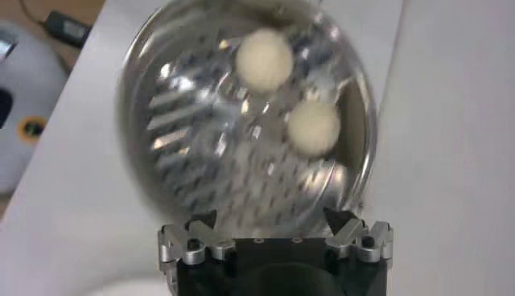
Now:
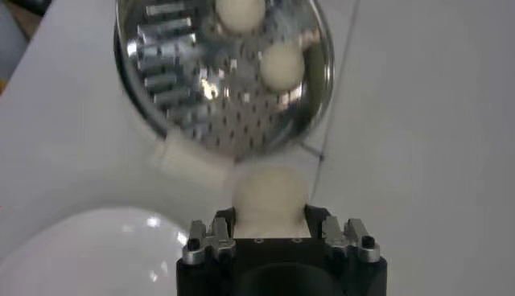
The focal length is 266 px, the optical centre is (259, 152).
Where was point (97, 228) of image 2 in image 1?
out of view
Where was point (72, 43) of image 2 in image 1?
[92, 105]
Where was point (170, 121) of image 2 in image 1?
[184, 203]
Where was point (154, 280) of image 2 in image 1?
out of view
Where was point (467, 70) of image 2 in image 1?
out of view
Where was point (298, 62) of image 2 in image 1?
[333, 124]
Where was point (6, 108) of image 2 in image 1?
[28, 179]
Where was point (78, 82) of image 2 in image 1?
[97, 145]
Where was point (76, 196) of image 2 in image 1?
[95, 267]
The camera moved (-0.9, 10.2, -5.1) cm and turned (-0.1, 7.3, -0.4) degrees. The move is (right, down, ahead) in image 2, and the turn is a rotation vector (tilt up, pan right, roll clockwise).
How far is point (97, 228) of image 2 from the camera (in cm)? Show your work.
Match in image 1: out of view, so can't triangulate
Depth ≈ 41.3 cm
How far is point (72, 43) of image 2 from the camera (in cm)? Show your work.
Match in image 1: (92, 105)
Lens distortion: small
Without the rotation = (92, 105) rotated by (0.1, -7.3, 0.4) degrees = (41, 99)
Disparity in y = 99 - 43 = 56 px
Pixels from centre = 99 - 152 = -53 px
Depth = (focal length × move down - pixels from centre × move ahead) / disparity = (266 × 10.2 - (-53) × (-5.1)) / 56 = (2713.2 - 270.3) / 56 = 2442.9 / 56 = 43.6 cm
